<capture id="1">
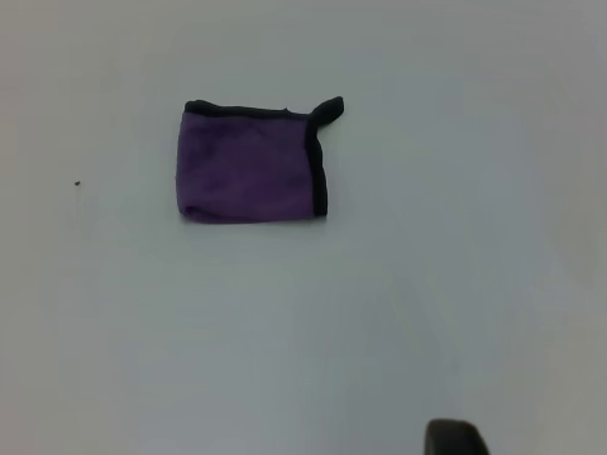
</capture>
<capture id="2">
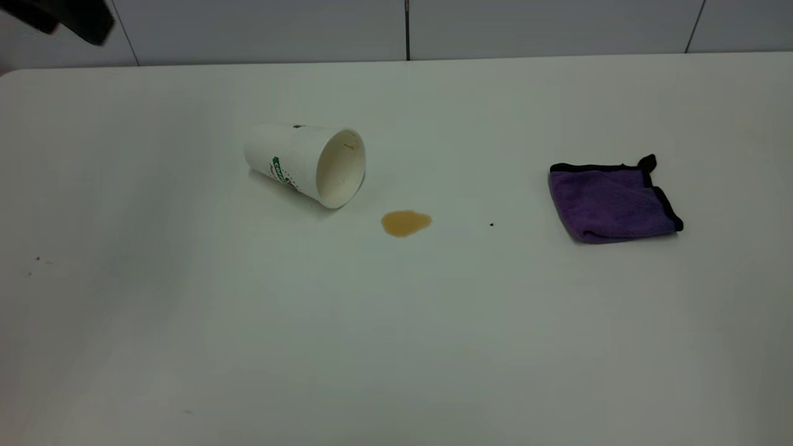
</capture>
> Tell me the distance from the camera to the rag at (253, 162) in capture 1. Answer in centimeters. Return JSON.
{"result_cm": 59.3}
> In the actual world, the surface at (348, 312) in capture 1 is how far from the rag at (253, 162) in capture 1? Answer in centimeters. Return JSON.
{"result_cm": 14.3}
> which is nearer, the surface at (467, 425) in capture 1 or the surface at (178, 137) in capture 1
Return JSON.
{"result": "surface at (467, 425) in capture 1"}
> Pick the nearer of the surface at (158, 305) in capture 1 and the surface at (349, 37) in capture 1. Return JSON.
{"result": "surface at (158, 305) in capture 1"}
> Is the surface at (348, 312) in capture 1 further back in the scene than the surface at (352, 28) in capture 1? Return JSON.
{"result": false}
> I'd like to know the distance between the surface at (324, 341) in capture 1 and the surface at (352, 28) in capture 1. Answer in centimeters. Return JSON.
{"result_cm": 31.7}
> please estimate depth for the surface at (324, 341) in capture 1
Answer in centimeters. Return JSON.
{"result_cm": 52.0}
